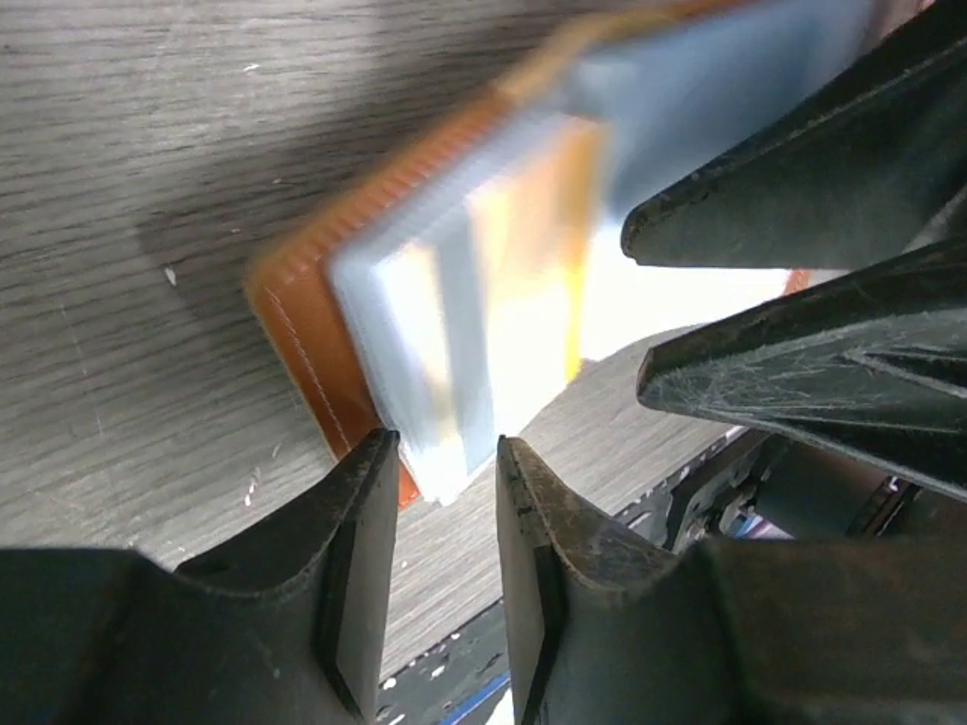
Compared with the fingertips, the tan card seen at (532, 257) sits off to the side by 19 millimetres right.
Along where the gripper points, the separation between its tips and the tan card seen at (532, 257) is 26 millimetres.
